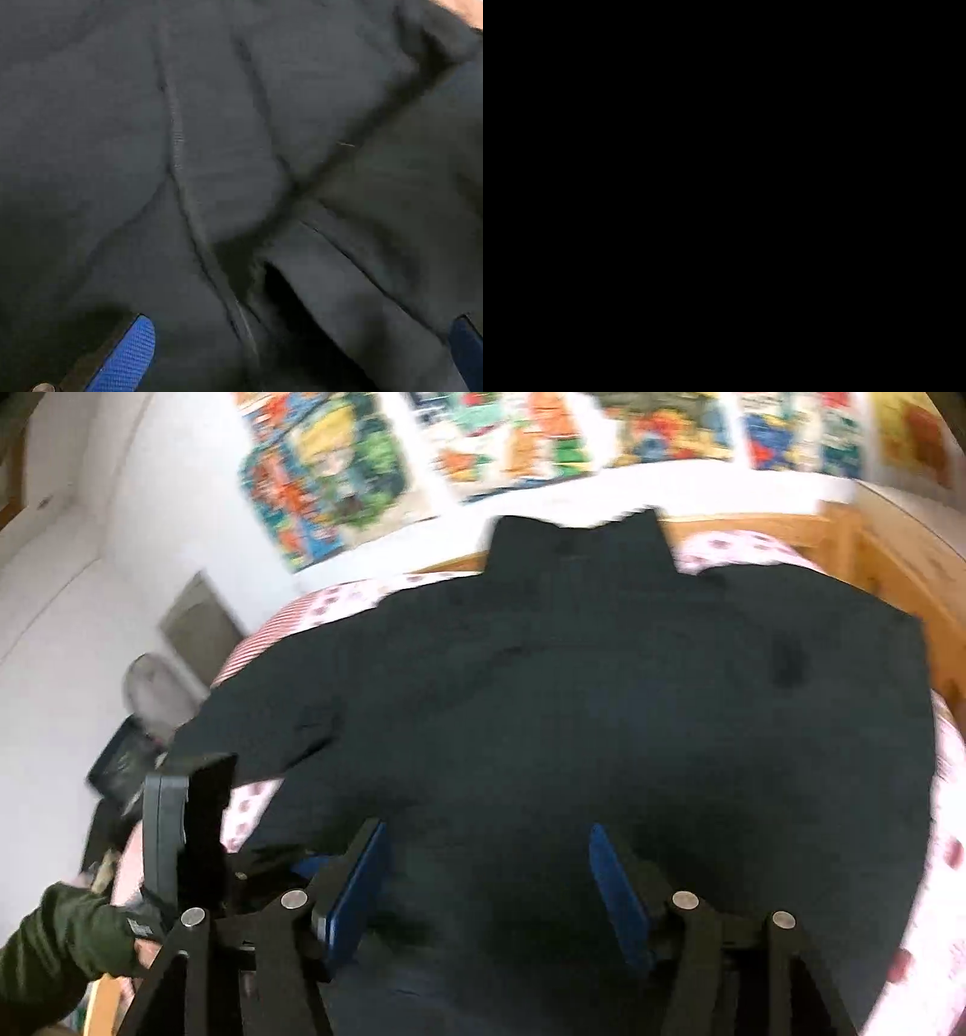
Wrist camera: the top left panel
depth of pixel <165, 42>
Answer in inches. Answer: Approximately 7.8 inches
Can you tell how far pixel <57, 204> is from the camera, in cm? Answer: Approximately 12.5 centimeters
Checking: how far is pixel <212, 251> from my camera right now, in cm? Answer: Approximately 14.2 centimeters
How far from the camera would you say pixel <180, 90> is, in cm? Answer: Approximately 18.3 centimeters
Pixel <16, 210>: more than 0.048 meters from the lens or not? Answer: Yes
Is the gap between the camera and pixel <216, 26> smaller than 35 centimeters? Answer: Yes
